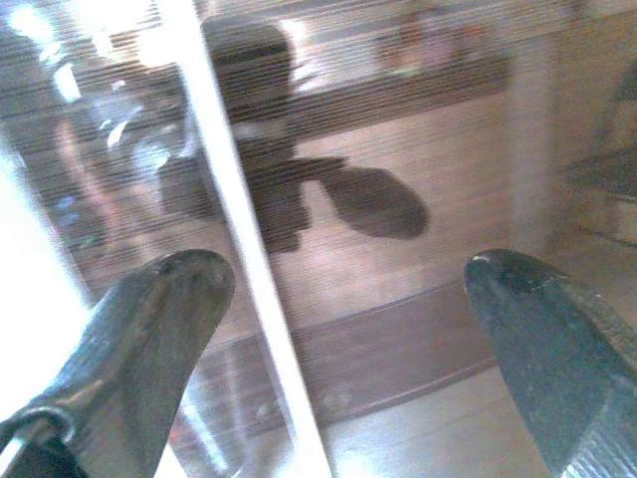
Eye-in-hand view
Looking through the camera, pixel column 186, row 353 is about 7.5 centimetres away.
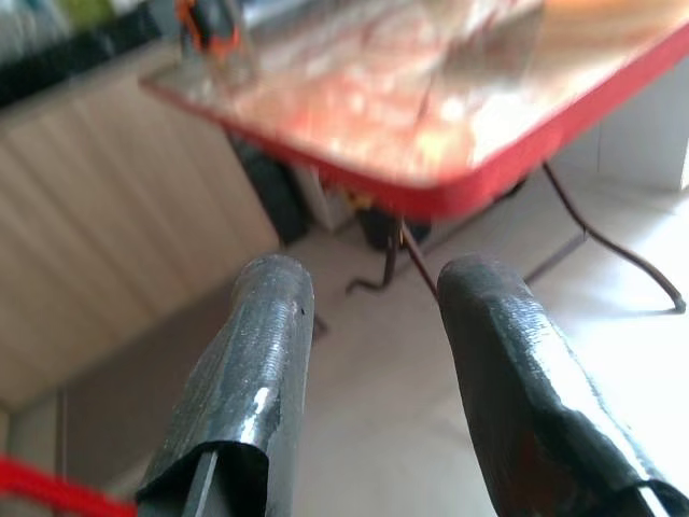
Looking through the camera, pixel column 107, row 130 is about 104.1 centimetres away.
